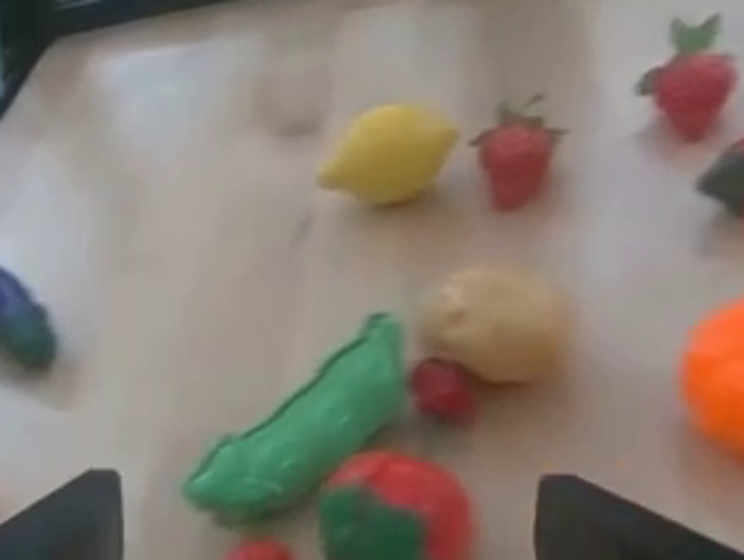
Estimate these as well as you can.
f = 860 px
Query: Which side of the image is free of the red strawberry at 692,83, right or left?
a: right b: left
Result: b
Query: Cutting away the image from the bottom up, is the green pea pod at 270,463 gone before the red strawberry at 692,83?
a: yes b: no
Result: a
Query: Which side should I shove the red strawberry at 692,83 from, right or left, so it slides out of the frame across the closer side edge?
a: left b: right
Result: a
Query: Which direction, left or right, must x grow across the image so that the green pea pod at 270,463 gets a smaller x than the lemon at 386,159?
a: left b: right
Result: b
